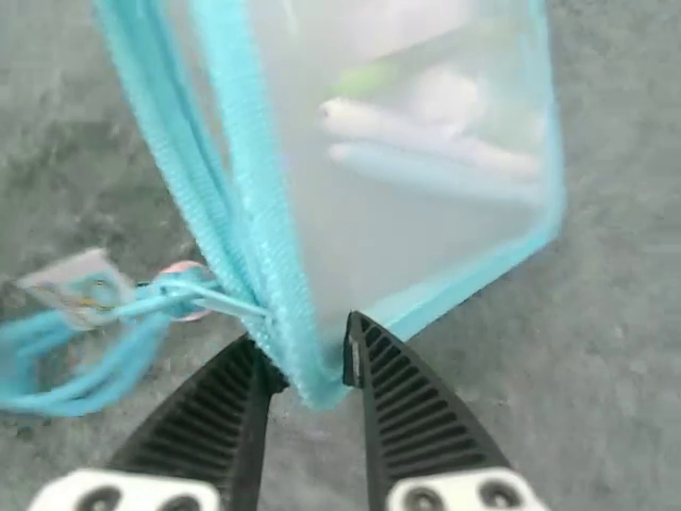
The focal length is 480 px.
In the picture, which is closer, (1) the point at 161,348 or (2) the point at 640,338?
(1) the point at 161,348

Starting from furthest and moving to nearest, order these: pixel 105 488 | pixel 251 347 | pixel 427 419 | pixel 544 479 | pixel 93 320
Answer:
1. pixel 544 479
2. pixel 93 320
3. pixel 251 347
4. pixel 427 419
5. pixel 105 488

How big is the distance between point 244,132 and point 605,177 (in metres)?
0.23

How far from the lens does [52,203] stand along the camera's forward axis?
0.19 metres

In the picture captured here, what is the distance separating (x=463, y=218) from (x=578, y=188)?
0.10 meters

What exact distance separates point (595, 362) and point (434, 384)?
0.20 metres

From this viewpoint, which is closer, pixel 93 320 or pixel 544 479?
pixel 93 320

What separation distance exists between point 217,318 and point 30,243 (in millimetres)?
77

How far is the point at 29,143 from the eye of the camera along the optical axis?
189 millimetres

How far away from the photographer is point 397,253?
191 millimetres

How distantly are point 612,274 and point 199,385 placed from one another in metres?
0.25

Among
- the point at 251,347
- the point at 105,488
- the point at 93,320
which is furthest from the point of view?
the point at 93,320

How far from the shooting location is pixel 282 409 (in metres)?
0.21

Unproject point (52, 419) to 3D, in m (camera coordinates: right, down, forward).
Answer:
(-0.115, 0.063, 0.186)

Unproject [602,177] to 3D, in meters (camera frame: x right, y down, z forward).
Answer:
(0.143, -0.045, 0.273)

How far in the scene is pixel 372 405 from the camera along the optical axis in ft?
0.33

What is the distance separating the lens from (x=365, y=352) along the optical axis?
119 millimetres

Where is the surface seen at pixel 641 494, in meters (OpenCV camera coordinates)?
(0.161, 0.133, 0.266)

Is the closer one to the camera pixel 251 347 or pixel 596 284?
pixel 251 347

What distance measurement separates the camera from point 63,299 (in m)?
0.19

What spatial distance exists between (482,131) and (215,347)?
154mm

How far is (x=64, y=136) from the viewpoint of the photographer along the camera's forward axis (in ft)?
0.63

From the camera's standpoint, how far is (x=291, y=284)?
0.12 m
